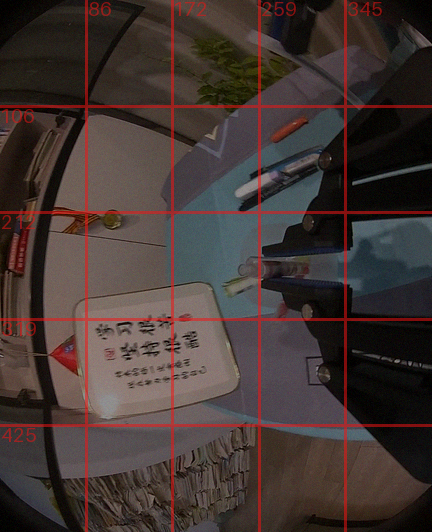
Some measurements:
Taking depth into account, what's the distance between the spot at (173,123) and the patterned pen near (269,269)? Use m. 1.004
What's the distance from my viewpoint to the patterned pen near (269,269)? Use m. 0.112
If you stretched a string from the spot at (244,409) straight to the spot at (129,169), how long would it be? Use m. 0.796
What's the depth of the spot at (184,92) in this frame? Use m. 0.615
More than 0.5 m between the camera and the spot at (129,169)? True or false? true
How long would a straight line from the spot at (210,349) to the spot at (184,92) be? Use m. 0.915
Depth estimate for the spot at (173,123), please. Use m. 0.804
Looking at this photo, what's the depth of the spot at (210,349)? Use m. 0.297
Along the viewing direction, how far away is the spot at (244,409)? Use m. 0.270
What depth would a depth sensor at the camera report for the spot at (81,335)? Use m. 0.254
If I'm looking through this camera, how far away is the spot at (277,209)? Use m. 0.270
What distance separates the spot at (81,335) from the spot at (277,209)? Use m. 0.352
